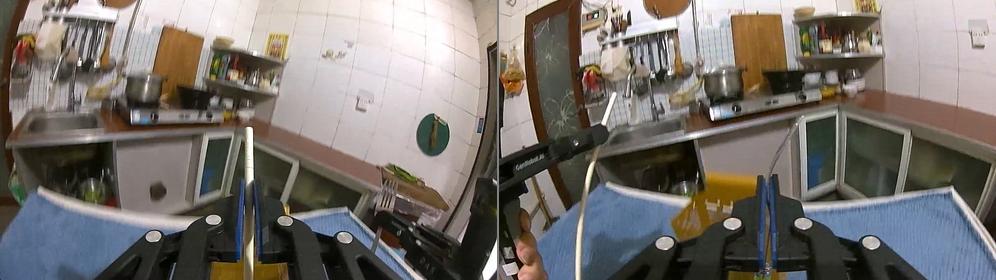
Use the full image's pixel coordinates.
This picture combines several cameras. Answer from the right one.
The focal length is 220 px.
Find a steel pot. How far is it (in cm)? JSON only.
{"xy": [725, 82], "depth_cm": 123.0}
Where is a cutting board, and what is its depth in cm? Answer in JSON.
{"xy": [758, 43], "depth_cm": 162.5}
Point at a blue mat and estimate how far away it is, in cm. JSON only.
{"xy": [890, 231], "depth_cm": 33.6}
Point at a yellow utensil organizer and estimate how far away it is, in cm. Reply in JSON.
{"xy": [712, 203], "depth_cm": 31.5}
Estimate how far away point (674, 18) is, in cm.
134.1
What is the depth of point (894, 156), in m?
1.019
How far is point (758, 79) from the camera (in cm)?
168.1
